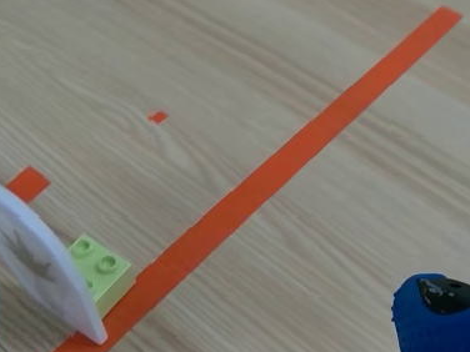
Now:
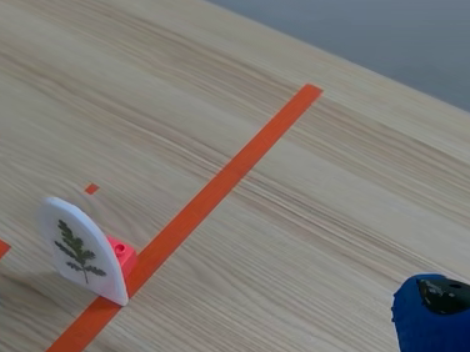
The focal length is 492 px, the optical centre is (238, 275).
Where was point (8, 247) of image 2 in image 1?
[46, 183]
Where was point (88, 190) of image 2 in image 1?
[154, 118]
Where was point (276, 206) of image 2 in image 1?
[398, 160]
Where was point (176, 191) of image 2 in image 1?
[267, 129]
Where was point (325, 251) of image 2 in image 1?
[463, 227]
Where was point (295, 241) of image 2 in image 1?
[422, 209]
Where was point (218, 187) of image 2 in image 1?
[321, 129]
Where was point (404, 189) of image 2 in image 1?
out of view
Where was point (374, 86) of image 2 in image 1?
out of view
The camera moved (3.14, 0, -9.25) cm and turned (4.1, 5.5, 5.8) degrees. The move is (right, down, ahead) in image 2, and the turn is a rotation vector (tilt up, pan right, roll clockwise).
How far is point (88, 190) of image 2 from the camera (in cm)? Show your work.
Same point in image 1: (154, 118)
Lens distortion: small
With the camera's turn undone = (154, 118) rotated by (-4.1, -5.5, -5.8) degrees = (93, 165)
Shift in y = 165 − 190 = -25 px
Pixels from centre = 165 − 275 = -110 px
Depth = (focal length × move down − pixels from centre × move ahead) / shift = (492 × 0 − (-110) × (-9.25)) / (-25) = (0 − 1017.5) / (-25) = -1017.5 / (-25) = 40.7 cm
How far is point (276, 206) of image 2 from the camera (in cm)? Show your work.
Same point in image 1: (398, 160)
Lens distortion: small
With the camera's turn undone = (398, 160) rotated by (-4.1, -5.5, -5.8) degrees = (335, 186)
Shift in x = 335 − 276 = 59 px
Pixels from centre = 335 − 238 = 97 px
Depth = (focal length × move right − pixels from centre × move ahead) / shift = (492 × 3.14 − 97 × (-9.25)) / 59 = (1544.88 − (-897.25)) / 59 = 2442.13 / 59 = 41.4 cm
